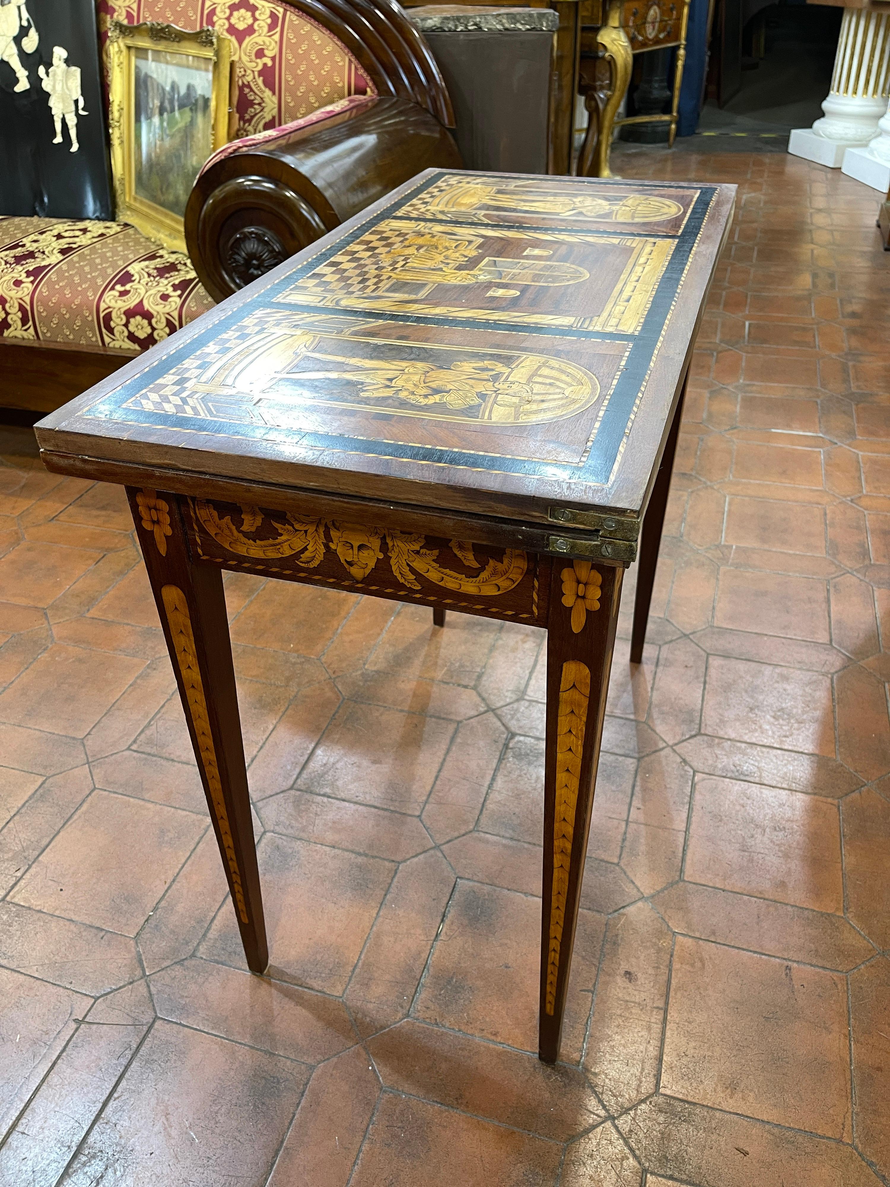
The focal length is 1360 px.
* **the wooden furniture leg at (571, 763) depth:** 1.56 meters
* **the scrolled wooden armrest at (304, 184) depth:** 2.62 meters
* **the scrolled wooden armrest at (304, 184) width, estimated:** 0.23 meters
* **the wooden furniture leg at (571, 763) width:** 0.06 meters
